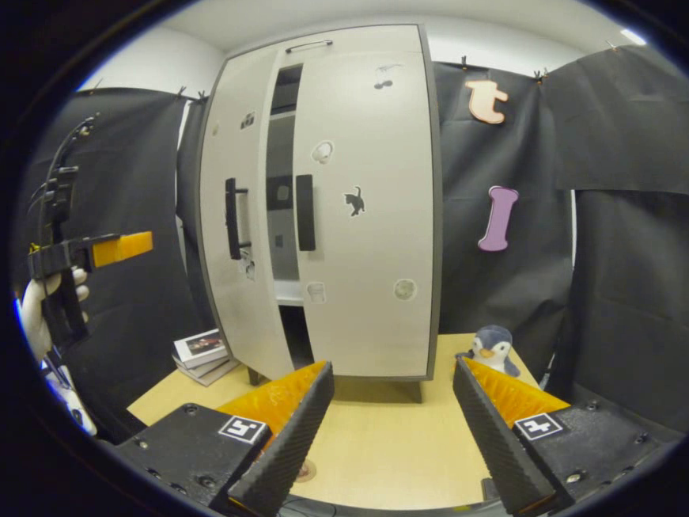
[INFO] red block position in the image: no red block in view
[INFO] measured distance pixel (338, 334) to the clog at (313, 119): not in the image
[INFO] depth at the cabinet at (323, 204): 41.5 centimeters
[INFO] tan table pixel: (386, 450)
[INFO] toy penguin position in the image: (493, 348)
